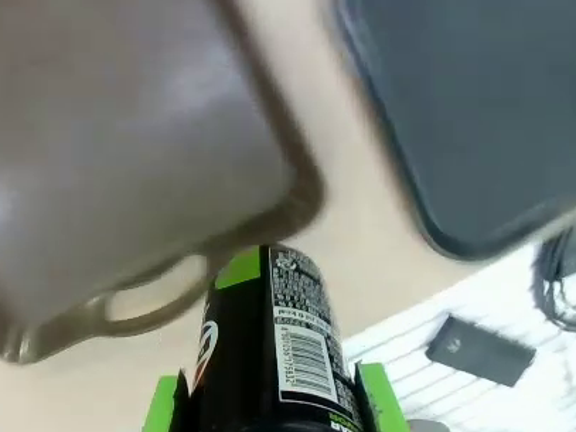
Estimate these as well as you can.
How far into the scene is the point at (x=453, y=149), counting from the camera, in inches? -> It's about 14.3 inches away.
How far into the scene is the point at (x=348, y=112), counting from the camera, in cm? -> 34.8 centimeters from the camera.
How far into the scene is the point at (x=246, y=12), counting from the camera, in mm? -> I'd say 316 millimeters.
